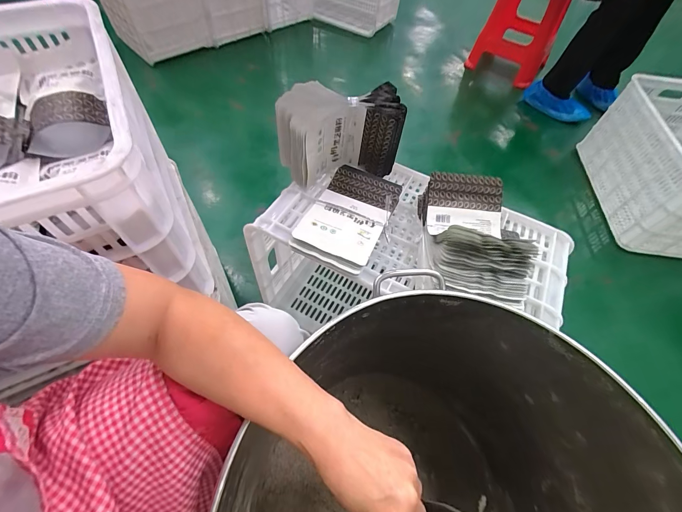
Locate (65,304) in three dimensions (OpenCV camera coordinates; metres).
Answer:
(-0.196, 0.034, 0.227)

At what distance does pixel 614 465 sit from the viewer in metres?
0.42

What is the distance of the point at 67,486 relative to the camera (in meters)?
0.31

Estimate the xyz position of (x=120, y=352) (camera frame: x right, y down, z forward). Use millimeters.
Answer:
(-205, 90, 297)

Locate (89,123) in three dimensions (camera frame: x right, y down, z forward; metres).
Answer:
(-0.345, -0.182, 0.437)

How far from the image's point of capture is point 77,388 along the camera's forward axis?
1.175 feet

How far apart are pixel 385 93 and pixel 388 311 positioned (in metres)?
0.43

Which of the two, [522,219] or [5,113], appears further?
[522,219]

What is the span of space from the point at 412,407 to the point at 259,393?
674 millimetres

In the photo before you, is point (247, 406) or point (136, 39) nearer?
point (247, 406)

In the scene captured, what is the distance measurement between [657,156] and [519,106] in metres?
0.77

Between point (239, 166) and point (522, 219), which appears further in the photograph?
point (239, 166)

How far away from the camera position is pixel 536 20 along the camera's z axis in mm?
2068

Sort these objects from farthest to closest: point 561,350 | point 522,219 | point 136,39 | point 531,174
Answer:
1. point 136,39
2. point 531,174
3. point 522,219
4. point 561,350

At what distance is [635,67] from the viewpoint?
172.5cm

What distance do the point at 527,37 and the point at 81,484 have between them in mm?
2914

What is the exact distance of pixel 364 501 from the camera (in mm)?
267

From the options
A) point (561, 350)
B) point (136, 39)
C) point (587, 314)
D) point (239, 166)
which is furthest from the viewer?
point (136, 39)

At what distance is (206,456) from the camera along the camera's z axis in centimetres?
36.8

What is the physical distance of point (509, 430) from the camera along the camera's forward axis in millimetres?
735

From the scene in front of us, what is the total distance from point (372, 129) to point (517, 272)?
370 mm

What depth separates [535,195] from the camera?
4.576 ft

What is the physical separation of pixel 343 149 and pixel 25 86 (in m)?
0.54
